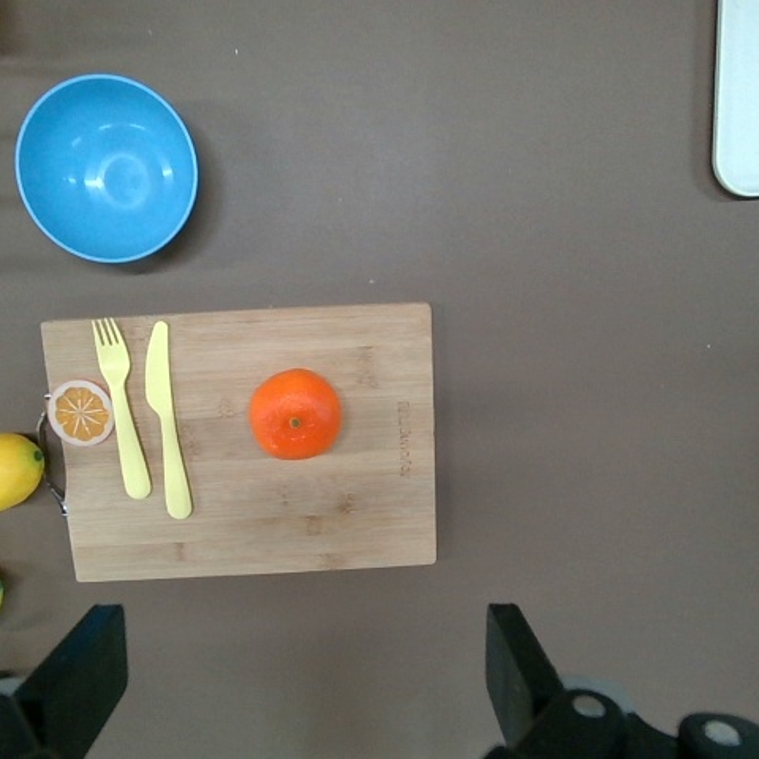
Which of the bamboo cutting board at (x=353, y=506) or the small round bright orange at (x=298, y=407) could be photographed in full against the smaller backdrop?

The small round bright orange

If a lid made to fit the small round bright orange at (x=298, y=407) were put over the bamboo cutting board at (x=353, y=506), would it be too small?

Yes

